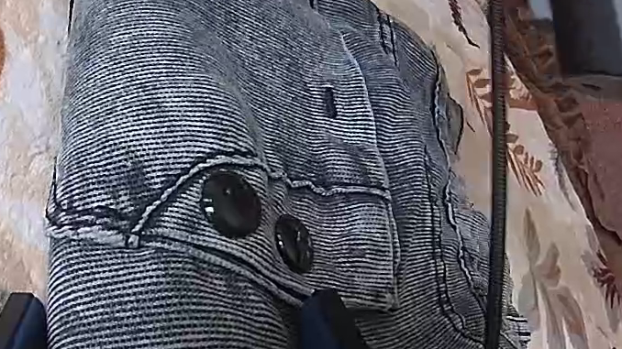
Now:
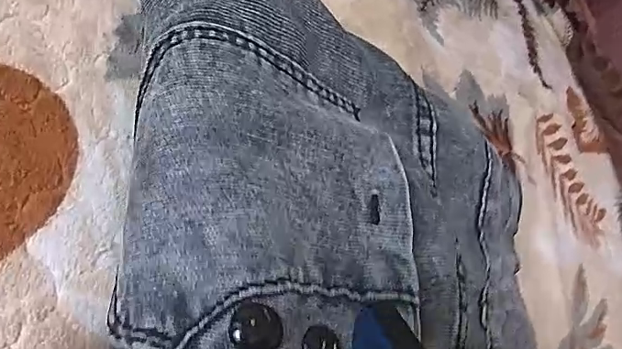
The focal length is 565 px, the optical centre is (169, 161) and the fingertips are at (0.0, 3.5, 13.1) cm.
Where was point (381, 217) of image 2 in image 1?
[338, 110]
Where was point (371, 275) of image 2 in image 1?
[334, 168]
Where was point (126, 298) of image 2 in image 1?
[68, 178]
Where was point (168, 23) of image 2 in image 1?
out of view
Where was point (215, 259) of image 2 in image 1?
[174, 124]
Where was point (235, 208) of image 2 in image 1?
[192, 72]
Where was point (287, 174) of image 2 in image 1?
[235, 56]
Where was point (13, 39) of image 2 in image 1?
out of view
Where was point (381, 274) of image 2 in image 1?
[345, 167]
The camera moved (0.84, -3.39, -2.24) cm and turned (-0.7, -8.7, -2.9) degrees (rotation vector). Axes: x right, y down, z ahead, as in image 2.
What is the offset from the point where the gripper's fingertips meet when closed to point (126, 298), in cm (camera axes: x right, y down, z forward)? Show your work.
Same point in image 1: (68, 178)
Lens distortion: small
With the camera's turn undone = (68, 178) rotated by (0.7, 8.7, 2.9) degrees = (154, 168)
Parallax in y = 168 - 298 = -130 px
Pixels from centre = 168 - 161 = 7 px
Depth = (focal length * move down - pixels from centre * move ahead) / parallax = (565 * (-3.39) - 7 * (-2.24)) / (-130) = (-1915.35 - (-15.68)) / (-130) = -1899.67 / (-130) = 14.6 cm
Right of the camera = (x - centre x) * depth / focal length = (126 - 169) * 14.6 / 565 = -1.1 cm
Down from the camera = (y - centre y) * depth / focal length = (298 - 161) * 14.6 / 565 = 3.5 cm
From the fingertips = (right, down, depth) - fingertips = (-1.1, 3.5, 14.6) - (0.0, 3.5, 13.1) = (-1.1, 0.0, 1.5) cm
Between the fingers? maybe
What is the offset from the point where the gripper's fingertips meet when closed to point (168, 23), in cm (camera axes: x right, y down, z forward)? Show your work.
Same point in image 1: out of view, so can't triangulate
Depth ~ 18.5 cm
Right of the camera = (x - centre x) * depth / focal length = (168 - 169) * 18.5 / 565 = 0.0 cm
Down from the camera = (y - centre y) * depth / focal length = (23 - 161) * 18.5 / 565 = -4.5 cm
From the fingertips = (right, down, depth) - fingertips = (0.0, -4.5, 18.5) - (0.0, 3.5, 13.1) = (0.0, -8.0, 5.4) cm
Between the fingers? no
